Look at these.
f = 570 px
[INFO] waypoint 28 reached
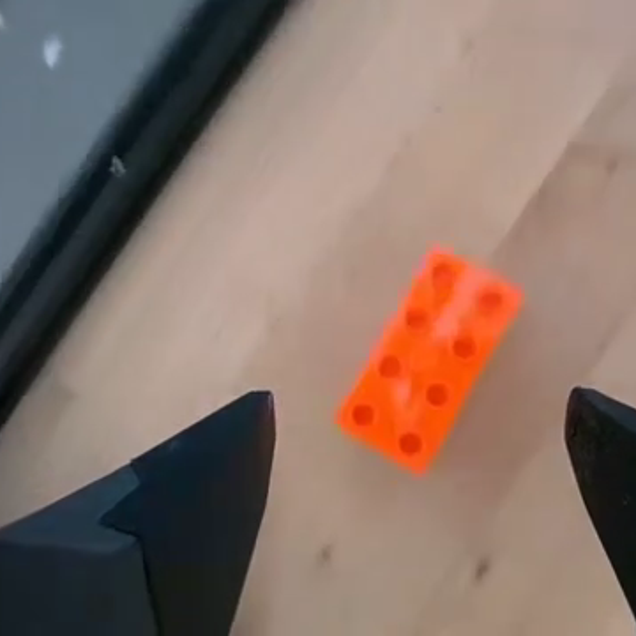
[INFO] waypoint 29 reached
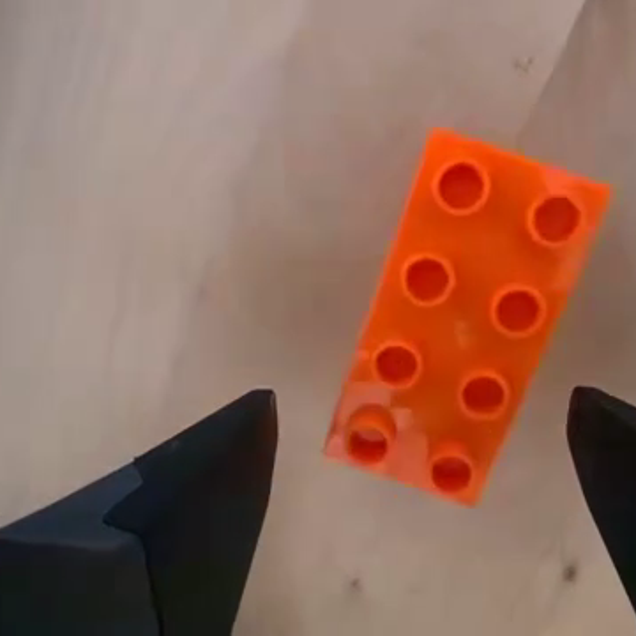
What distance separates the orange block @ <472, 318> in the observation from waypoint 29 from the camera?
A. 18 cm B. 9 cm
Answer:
B
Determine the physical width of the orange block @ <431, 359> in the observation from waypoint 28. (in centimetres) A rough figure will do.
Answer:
3 cm
